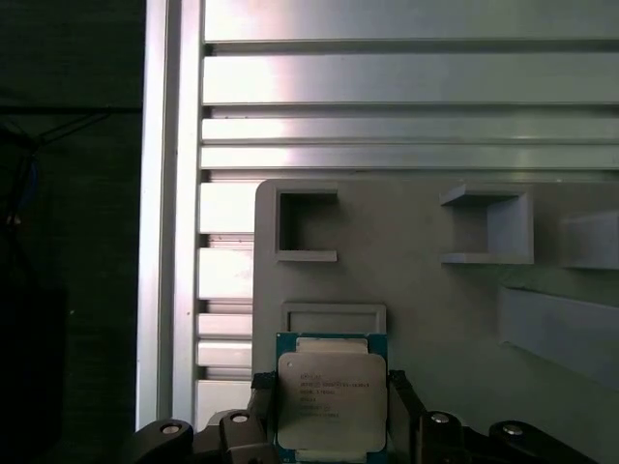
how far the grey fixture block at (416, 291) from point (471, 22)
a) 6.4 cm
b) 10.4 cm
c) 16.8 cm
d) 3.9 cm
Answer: c)
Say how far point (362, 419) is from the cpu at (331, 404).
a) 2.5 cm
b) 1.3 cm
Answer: b)
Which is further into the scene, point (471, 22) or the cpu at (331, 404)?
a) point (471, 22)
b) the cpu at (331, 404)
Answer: a)
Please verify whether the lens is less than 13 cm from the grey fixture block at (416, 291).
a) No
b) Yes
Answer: a)
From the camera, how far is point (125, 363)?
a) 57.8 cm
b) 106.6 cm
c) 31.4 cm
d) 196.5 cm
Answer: b)
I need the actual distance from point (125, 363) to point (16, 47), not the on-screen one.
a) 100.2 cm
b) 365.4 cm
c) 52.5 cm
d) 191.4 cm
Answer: a)
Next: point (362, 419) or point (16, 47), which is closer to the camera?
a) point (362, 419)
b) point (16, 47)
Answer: a)
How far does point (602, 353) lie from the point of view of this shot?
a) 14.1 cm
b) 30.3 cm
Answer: a)
